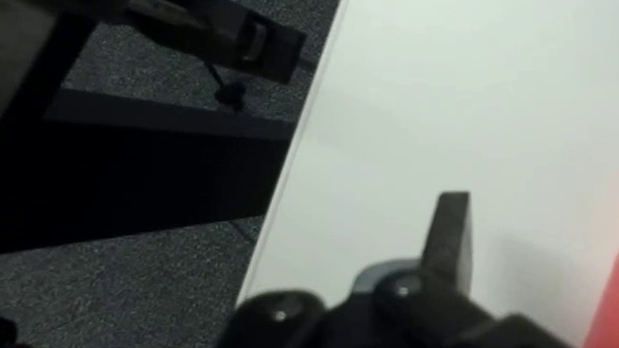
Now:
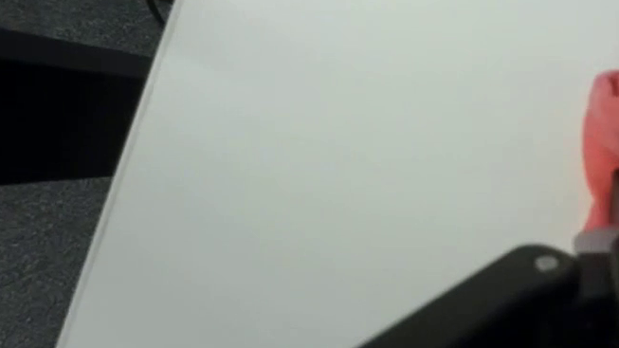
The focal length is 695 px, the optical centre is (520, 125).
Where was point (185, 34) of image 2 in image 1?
[316, 122]
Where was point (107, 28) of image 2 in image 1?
[159, 77]
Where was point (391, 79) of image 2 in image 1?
[502, 159]
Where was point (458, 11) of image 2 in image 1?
[561, 98]
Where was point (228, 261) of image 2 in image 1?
hidden
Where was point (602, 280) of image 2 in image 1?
on the gripper
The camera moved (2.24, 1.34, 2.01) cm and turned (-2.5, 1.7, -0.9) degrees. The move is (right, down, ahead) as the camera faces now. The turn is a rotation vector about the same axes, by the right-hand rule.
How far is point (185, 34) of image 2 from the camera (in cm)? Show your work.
Match in image 1: (316, 122)
Lens distortion: small
With the camera's turn undone = (316, 122) rotated by (2.5, -1.7, 0.9) degrees = (293, 88)
Parallax in x = 293 - 185 = 108 px
Pixels from centre = 293 - 520 = -227 px
Depth = (focal length * move right - pixels from centre * move ahead) / parallax = (695 * 2.24 - (-227) * 2.01) / 108 = (1556.8 - (-456.27)) / 108 = 2013.07 / 108 = 18.6 cm
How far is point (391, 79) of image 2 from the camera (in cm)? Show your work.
Match in image 1: (502, 159)
Lens distortion: small
With the camera's turn undone = (502, 159) rotated by (2.5, -1.7, 0.9) degrees = (481, 128)
Parallax in x = 481 - 391 = 90 px
Pixels from centre = 481 - 520 = -39 px
Depth = (focal length * move right - pixels from centre * move ahead) / parallax = (695 * 2.24 - (-39) * 2.01) / 90 = (1556.8 - (-78.39)) / 90 = 1635.19 / 90 = 18.2 cm
